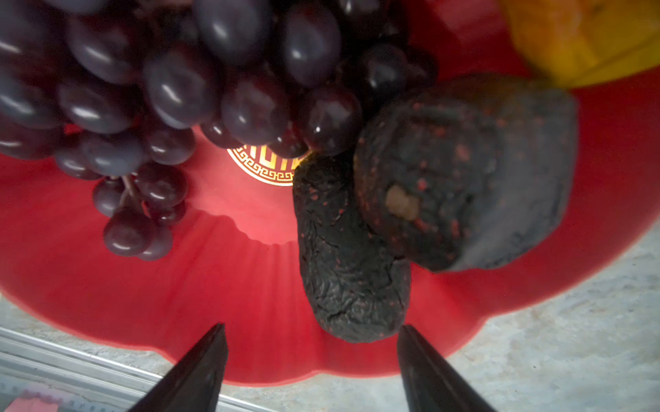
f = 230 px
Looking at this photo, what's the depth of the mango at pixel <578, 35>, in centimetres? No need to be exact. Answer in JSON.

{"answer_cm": 5}

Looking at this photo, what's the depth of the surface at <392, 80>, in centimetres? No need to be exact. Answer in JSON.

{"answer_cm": 7}

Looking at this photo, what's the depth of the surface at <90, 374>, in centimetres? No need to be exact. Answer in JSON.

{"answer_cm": 24}

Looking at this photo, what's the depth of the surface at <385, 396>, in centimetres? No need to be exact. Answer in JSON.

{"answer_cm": 25}

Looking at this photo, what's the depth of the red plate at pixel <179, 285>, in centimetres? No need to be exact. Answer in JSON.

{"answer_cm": 13}

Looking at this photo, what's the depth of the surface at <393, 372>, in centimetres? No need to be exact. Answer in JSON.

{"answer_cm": 13}

